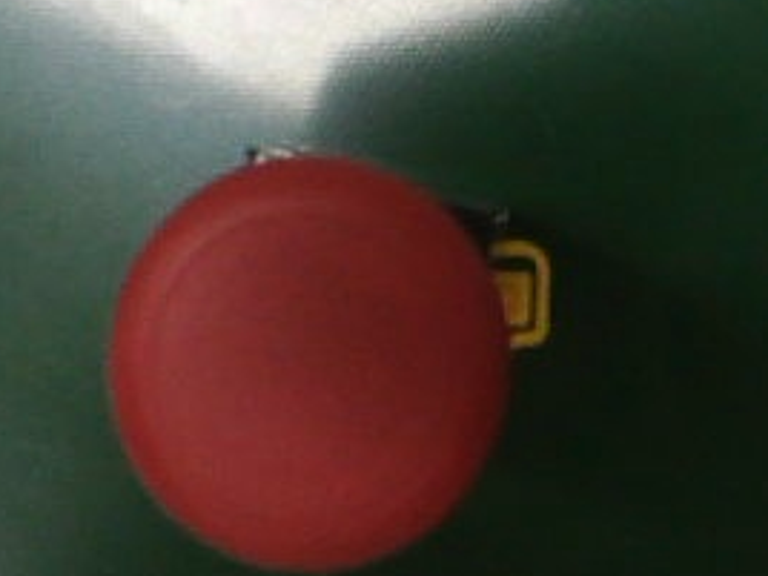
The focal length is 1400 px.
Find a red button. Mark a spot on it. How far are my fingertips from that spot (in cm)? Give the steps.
Where the fingertips would meet: pixel (366, 534), depth ≈ 11.7 cm
Red button: pixel (308, 362), depth ≈ 12.5 cm
Forward = object depth - fingertip depth = 12.5 - 11.7 = 0.8 cm
Right of the fingertips ≈ -0.5 cm
Down from the fingertips ≈ -1.3 cm
Straight-line distance = √(forward² + right² + down²) = √(0.8² + (-0.5)² + (-1.3)²) = 1.6 cm
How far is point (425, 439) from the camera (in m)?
0.124
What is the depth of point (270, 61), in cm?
20.7
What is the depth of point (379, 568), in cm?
20.7
